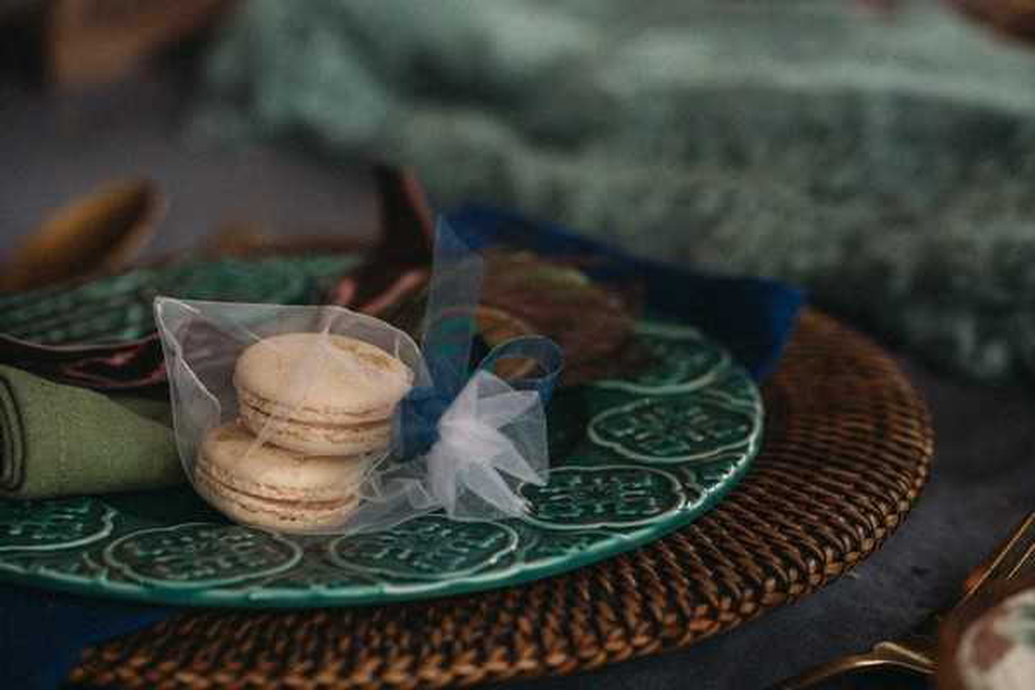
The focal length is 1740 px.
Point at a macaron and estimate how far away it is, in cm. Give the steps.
Position in the image: (276, 482)
Opposite edges: (194, 466), (357, 499)
Size in pixels = sqrt((357 - 194)^2 + (499 - 466)^2) = 166 px
True size: about 4.3 cm
Depth = focal length * true size / size in pixels = 1740 * 4.3 / 166 = 45.1 cm
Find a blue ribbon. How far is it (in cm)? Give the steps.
Position in the image: (459, 344)
Opposite edges: (425, 452), (473, 252)
Size in pixels = sqrt((473 - 425)^2 + (452 - 252)^2) = 206 px
True size: about 5.7 cm
Depth = focal length * true size / size in pixels = 1740 * 5.7 / 206 = 48.1 cm
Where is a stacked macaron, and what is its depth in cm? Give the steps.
Position in the image: (302, 430)
Opposite edges: (230, 516), (373, 345)
Size in pixels = sqrt((373 - 230)^2 + (516 - 345)^2) = 223 px
True size: about 5.7 cm
Depth = focal length * true size / size in pixels = 1740 * 5.7 / 223 = 44.5 cm
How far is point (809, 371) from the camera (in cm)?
57.2
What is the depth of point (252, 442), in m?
0.450
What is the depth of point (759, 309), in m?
0.580
